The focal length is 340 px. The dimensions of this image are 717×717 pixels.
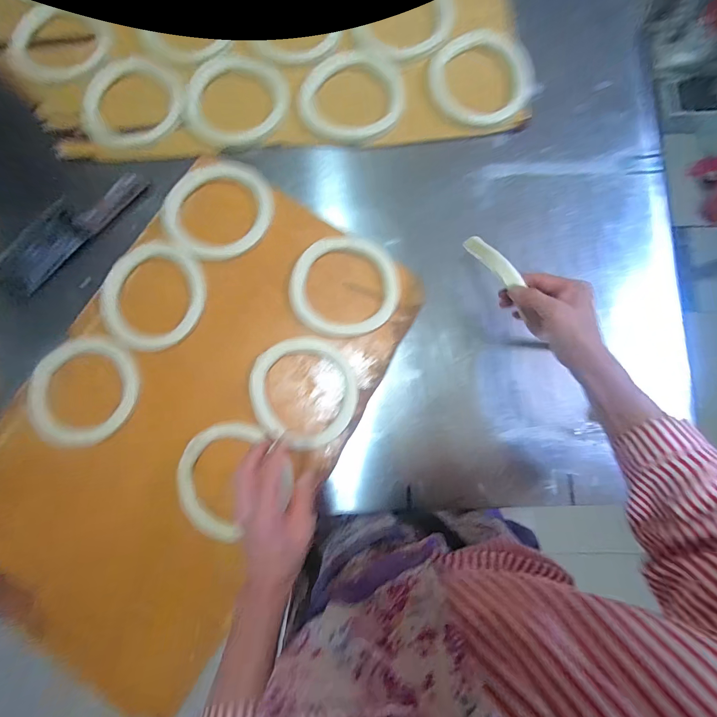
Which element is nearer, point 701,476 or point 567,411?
point 701,476

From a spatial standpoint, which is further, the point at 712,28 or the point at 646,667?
the point at 712,28

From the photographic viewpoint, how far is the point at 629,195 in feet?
1.745

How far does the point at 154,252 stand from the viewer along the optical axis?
0.528 metres

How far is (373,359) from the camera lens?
49.9cm

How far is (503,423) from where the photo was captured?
50.1 centimetres

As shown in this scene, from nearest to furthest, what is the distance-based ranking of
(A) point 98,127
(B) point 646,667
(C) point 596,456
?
(B) point 646,667, (C) point 596,456, (A) point 98,127

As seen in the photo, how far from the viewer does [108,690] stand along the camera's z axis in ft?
2.561

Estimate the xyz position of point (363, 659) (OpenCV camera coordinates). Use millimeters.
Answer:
(3, 179, 202)

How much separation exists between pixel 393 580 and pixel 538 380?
363mm

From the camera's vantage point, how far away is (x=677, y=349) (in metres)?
0.535

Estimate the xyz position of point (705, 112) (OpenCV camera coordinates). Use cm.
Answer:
(125.0, -88.7, 122.6)

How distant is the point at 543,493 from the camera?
19.11 inches

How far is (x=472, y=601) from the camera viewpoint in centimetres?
21.2

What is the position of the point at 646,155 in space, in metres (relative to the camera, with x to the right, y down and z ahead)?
(0.456, -0.322, 0.538)

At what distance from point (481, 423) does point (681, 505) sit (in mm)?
231

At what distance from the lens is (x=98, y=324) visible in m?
0.513

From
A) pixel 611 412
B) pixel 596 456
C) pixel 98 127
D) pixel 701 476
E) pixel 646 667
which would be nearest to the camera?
pixel 646 667

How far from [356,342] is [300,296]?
0.108m

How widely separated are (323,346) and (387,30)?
567 mm

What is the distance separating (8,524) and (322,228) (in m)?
0.661

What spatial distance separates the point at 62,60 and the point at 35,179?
60.4 centimetres

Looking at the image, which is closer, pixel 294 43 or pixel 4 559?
pixel 4 559
